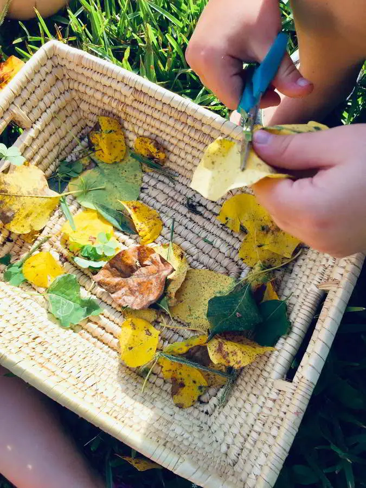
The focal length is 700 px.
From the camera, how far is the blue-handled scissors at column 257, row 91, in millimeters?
Approx. 483 millimeters
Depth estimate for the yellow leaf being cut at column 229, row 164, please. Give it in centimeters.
Approx. 47.1 centimeters
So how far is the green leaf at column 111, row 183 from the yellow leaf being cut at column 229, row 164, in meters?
Approx. 0.229 meters
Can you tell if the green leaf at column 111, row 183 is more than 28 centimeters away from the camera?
Yep
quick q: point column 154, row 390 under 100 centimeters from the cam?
Yep
